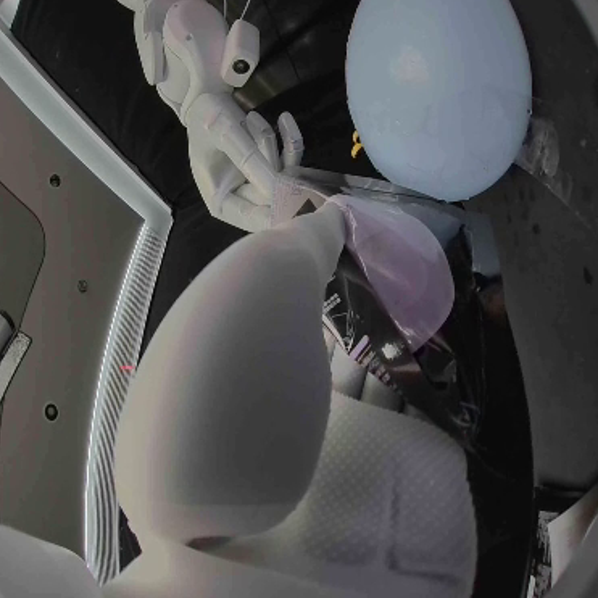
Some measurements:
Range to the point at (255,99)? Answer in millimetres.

1035 millimetres

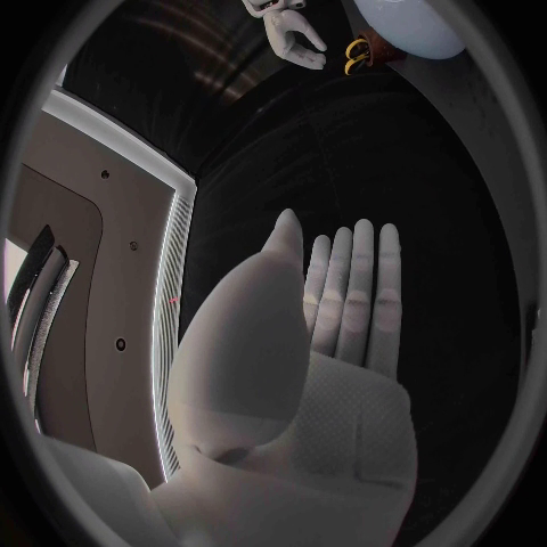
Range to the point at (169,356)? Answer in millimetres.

1071 millimetres

